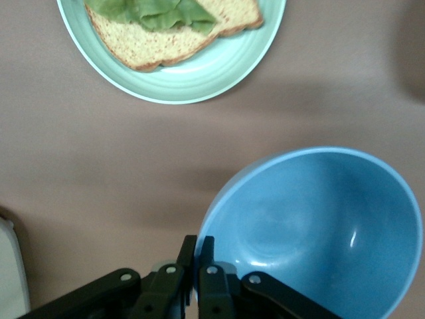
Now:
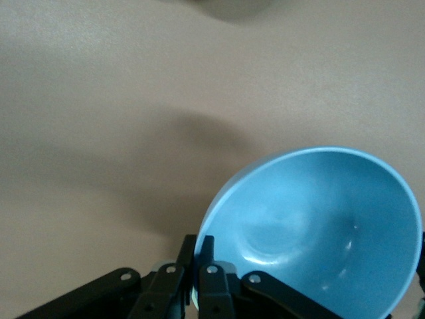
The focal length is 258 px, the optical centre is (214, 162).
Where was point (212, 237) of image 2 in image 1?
on the gripper
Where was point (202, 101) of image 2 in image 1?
out of view
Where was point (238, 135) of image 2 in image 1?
out of view
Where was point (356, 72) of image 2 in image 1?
out of view
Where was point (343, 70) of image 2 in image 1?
out of view
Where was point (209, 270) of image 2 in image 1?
on the gripper
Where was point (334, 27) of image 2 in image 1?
out of view
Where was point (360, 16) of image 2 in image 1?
out of view
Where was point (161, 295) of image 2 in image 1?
on the gripper
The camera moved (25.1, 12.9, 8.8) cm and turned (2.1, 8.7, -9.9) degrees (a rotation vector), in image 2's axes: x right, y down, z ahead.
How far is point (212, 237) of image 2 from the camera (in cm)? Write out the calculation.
Same point in image 1: it moves with the camera, so can't triangulate
Depth ≈ 15.6 cm
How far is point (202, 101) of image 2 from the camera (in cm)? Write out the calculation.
Same point in image 1: out of view, so can't triangulate
Depth ≈ 24.8 cm
